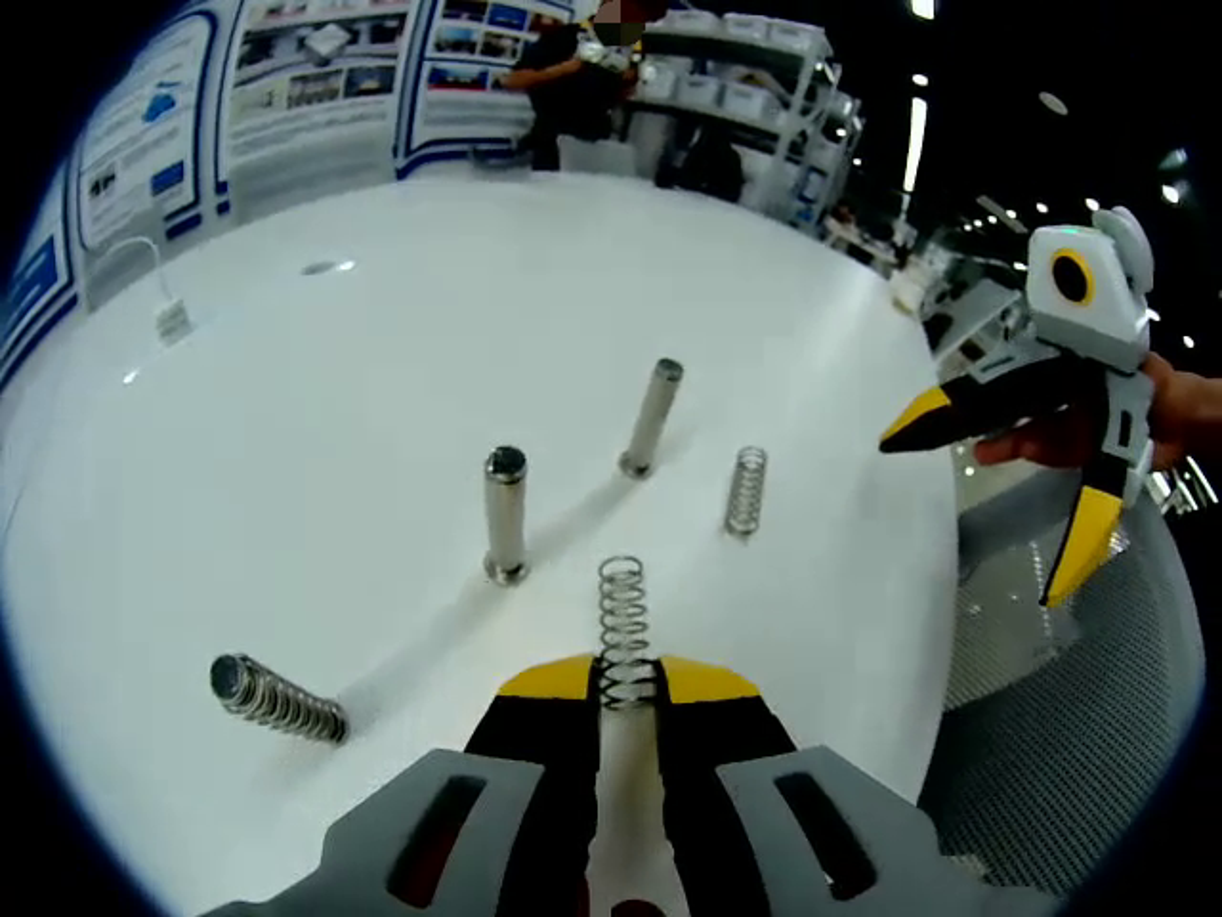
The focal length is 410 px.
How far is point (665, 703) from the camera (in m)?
0.08
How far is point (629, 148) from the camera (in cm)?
118.1
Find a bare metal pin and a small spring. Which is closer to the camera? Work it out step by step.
Bare metal pin: at (669, 373), depth ≈ 15.2 cm
Small spring: at (625, 673), depth ≈ 11.4 cm
Compare the depths: 11.4 < 15.2
Closer to the camera: small spring
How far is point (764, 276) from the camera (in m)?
0.53
